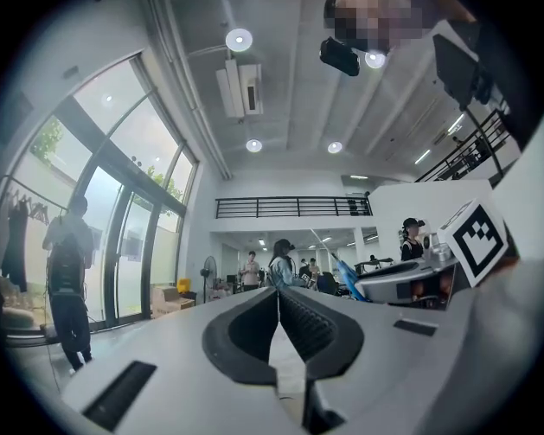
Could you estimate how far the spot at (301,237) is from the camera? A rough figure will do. roughly 503 centimetres
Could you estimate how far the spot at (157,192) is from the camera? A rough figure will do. roughly 212 centimetres
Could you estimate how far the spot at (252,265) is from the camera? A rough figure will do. roughly 293 centimetres
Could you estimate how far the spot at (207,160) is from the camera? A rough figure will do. roughly 365 centimetres
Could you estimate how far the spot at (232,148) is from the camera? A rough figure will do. roughly 455 centimetres
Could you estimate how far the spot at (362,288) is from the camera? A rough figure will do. roughly 14 centimetres
